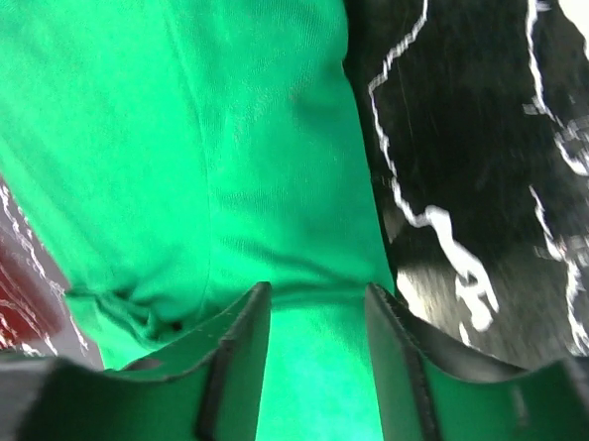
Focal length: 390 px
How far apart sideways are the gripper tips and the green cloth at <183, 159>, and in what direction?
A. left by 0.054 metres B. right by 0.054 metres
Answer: A
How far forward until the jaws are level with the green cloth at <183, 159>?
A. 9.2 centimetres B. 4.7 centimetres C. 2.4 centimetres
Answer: B
